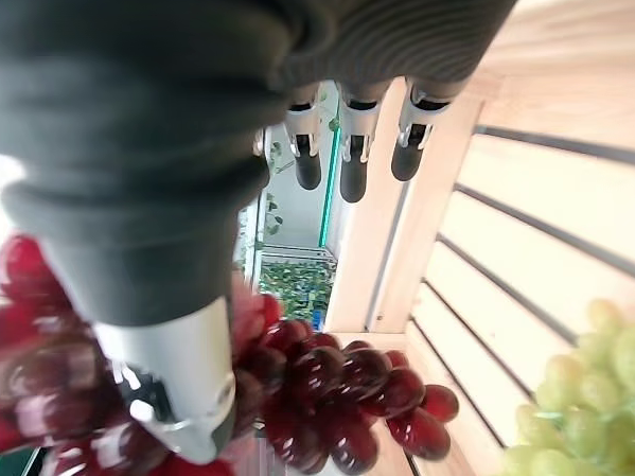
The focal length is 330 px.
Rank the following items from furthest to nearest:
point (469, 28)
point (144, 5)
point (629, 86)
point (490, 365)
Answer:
point (490, 365), point (629, 86), point (469, 28), point (144, 5)

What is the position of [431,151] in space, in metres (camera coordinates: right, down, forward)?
(0.128, -0.096, 0.386)

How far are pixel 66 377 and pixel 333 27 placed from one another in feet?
0.39

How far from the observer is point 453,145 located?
1.268 feet

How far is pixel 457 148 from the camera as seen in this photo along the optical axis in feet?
1.27

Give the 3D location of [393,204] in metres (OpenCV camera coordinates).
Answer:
(0.093, -0.041, 0.412)

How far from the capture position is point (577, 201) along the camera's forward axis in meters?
0.26

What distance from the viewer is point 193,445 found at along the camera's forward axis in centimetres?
8.0

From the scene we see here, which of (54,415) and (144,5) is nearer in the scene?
(144,5)

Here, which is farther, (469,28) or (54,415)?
(54,415)

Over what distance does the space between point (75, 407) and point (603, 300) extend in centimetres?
30.2

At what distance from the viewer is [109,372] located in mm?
106

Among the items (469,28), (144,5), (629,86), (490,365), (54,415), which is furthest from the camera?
(490,365)

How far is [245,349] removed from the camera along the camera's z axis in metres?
0.14

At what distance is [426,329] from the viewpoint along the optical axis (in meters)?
0.46

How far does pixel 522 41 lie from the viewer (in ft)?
0.73

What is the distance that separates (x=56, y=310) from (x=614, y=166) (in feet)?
1.06

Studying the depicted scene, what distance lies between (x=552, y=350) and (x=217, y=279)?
0.30 m

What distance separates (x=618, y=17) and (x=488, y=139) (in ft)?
0.70

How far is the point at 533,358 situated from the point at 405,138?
24.8cm

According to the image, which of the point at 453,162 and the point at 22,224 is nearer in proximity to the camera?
the point at 22,224

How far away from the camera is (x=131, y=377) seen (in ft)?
0.23

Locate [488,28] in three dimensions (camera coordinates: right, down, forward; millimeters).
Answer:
(35, -43, 74)
